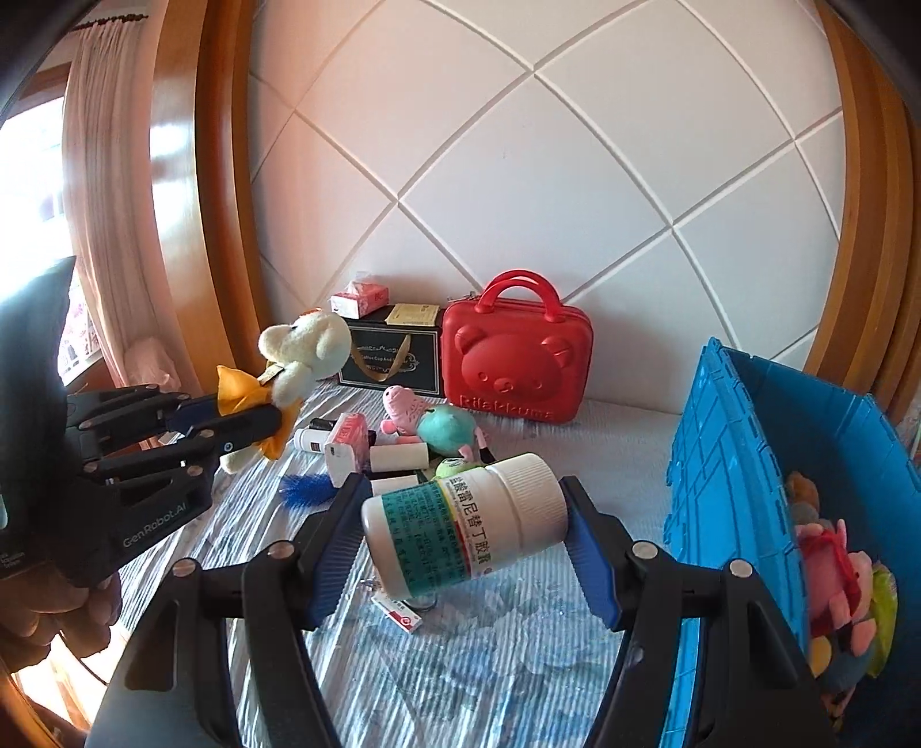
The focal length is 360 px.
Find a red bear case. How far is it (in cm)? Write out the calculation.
Pixel: (513, 357)
Edge pixels: (443, 330), (590, 355)
Size in the image = √((590 − 443)² + (355 − 330)²) = 149 px
Real size ≈ 29.0 cm
Distance = focal length × real size / size in the image = 360 × 29.0 / 149 = 70.1 cm
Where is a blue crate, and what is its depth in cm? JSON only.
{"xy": [756, 422], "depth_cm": 26.6}
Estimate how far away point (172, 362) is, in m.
1.20
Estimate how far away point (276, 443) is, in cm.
17.6
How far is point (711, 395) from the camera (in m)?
0.38
